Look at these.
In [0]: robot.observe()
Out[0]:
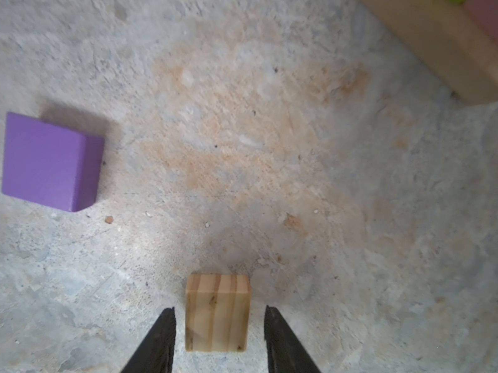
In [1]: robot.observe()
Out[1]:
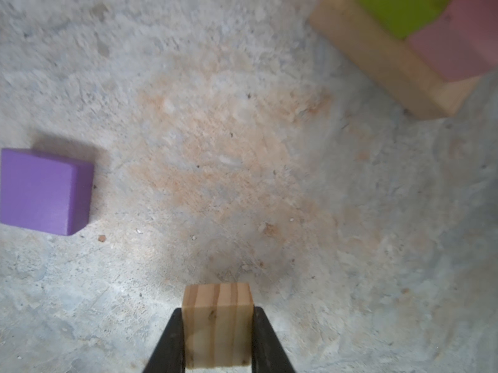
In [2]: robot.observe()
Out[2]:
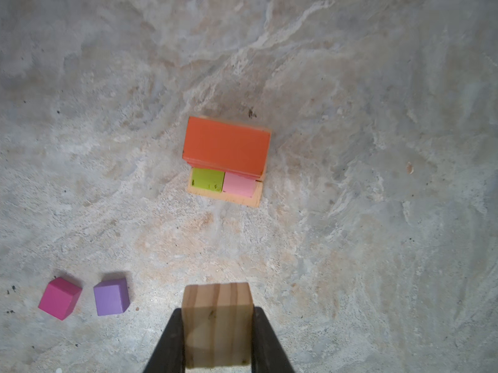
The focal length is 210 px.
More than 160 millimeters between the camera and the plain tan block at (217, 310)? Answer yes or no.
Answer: No.
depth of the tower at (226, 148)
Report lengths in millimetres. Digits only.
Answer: 150
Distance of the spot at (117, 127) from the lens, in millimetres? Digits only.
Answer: 212
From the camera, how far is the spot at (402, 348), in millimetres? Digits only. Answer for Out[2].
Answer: 249
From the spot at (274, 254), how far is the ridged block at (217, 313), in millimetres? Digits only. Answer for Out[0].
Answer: 38
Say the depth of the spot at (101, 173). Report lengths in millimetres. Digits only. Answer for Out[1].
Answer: 93
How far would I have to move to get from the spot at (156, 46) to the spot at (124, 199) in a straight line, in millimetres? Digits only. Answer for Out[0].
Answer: 64
